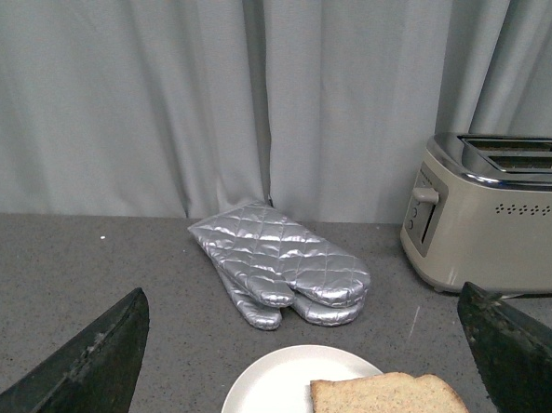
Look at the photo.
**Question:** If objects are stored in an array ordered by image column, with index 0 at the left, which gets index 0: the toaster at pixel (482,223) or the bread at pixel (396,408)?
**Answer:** The bread.

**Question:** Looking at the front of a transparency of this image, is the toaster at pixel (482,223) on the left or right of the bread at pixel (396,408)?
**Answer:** Right.

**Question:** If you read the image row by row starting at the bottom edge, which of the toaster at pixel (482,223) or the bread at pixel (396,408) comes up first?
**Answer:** The bread.

